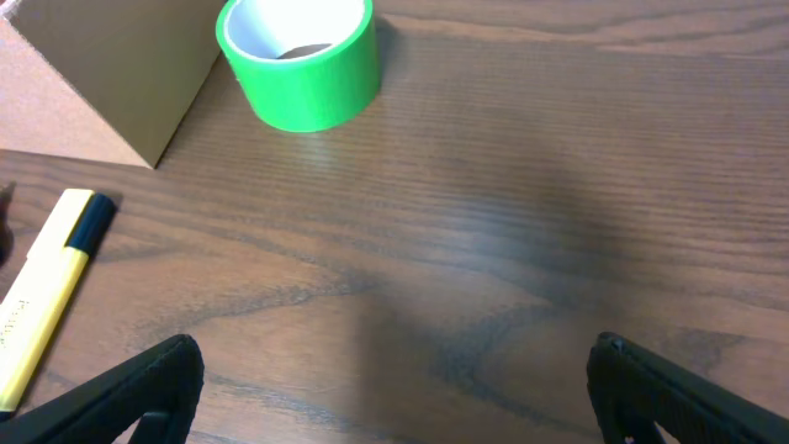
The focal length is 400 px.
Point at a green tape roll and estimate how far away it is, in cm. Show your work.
Pixel: (308, 91)
Edges: (231, 65), (379, 65)
Apparent size = 379 − 231 = 148 px
Actual size ≈ 8.2 cm
Distance = focal length × actual size ÷ apparent size = 400 × 8.2 ÷ 148 = 22.2 cm
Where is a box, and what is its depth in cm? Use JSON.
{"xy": [107, 59], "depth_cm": 19.3}
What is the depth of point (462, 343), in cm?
17.8
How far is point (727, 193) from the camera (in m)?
0.205
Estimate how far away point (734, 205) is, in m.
0.201
